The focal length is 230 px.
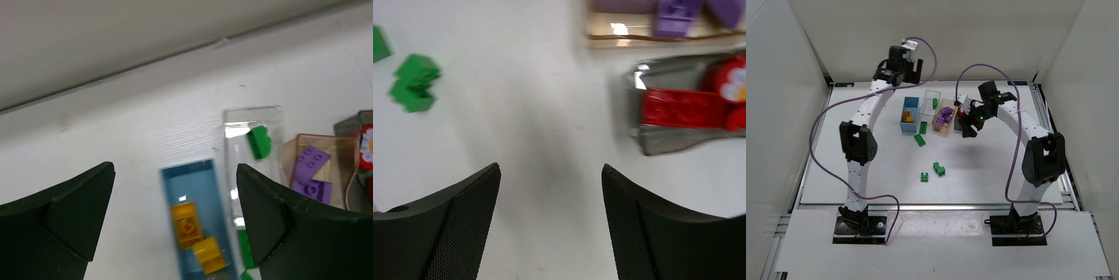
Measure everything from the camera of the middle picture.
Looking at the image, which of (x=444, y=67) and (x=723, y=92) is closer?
(x=723, y=92)

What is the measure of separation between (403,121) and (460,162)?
8.7 cm

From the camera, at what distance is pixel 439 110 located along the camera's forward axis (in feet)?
0.899

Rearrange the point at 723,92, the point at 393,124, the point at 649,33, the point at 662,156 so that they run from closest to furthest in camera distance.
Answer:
the point at 723,92
the point at 649,33
the point at 662,156
the point at 393,124

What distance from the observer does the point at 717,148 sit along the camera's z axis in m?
0.255

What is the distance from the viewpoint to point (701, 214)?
0.074 metres

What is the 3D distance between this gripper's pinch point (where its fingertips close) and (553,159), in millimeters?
125

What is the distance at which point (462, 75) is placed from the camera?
0.263m

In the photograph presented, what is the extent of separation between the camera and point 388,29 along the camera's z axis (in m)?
0.259

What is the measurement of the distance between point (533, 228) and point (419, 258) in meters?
0.244

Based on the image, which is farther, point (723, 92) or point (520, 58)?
point (520, 58)

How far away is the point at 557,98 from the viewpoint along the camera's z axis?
0.259m

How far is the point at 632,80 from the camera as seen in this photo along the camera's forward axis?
0.246m

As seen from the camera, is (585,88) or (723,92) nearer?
(723,92)

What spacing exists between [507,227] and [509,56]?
21.4 cm

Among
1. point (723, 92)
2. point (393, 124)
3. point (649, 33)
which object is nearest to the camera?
point (723, 92)

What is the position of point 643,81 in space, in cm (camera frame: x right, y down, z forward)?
(9.0, -6.6, 24.3)

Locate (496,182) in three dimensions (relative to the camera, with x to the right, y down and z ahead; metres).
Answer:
(-0.039, 0.024, 0.140)

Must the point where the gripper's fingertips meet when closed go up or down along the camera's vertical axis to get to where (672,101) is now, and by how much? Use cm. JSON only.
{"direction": "up", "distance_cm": 5.5}

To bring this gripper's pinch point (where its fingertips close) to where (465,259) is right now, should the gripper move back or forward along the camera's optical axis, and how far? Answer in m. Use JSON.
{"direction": "back", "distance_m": 0.053}

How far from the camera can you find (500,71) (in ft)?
0.846

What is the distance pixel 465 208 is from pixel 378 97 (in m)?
0.272

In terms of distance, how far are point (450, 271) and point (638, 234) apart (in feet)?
0.231

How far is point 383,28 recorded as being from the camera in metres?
0.259

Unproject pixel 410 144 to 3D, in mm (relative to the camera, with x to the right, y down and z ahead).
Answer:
(-190, 1, 287)

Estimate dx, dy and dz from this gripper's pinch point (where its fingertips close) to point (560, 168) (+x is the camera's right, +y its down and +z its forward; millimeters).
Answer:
(7, 13, 127)

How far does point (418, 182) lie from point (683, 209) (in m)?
0.319
